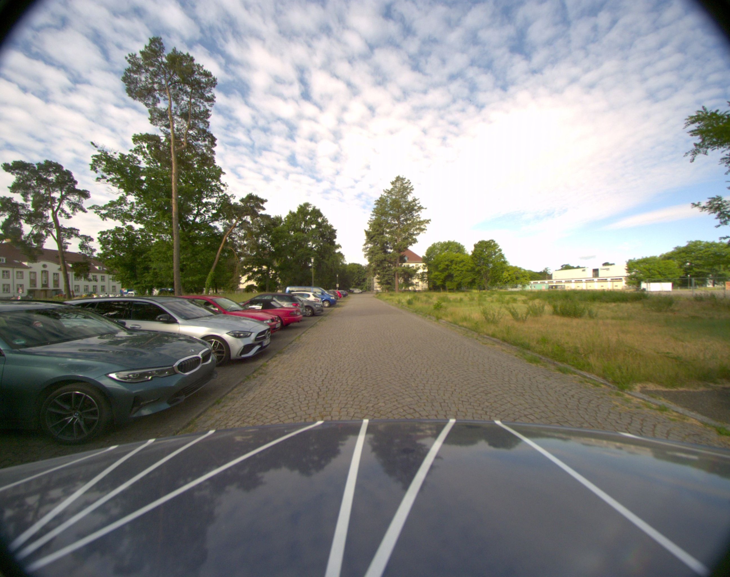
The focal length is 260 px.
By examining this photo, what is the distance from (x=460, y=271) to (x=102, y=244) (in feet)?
276

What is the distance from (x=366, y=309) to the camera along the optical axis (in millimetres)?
20789

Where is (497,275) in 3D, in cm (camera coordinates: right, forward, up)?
(2623, 5141, 317)

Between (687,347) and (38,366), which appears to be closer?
(38,366)

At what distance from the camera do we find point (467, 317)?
1327 centimetres

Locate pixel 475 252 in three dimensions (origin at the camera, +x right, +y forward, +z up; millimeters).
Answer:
(22473, 52871, 8086)

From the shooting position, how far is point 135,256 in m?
57.9

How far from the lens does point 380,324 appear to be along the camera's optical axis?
1187cm

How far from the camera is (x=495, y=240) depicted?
53.6 meters

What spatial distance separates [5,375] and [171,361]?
1.33 metres

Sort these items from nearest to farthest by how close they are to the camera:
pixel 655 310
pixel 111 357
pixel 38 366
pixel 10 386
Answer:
pixel 10 386 → pixel 38 366 → pixel 111 357 → pixel 655 310

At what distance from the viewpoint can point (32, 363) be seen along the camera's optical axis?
113 inches

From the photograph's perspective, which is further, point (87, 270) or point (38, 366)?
point (87, 270)

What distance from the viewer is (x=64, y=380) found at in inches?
103

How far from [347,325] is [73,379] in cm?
953

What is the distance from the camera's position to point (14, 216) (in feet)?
116

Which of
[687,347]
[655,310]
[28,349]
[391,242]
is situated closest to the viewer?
[28,349]

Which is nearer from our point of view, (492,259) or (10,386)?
(10,386)

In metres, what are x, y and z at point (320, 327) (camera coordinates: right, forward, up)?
(-2.17, 12.07, -1.68)

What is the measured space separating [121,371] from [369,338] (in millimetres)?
6443

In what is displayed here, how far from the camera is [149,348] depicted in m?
3.70

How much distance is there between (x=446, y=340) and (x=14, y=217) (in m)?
59.3

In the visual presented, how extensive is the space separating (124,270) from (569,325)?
78323 millimetres
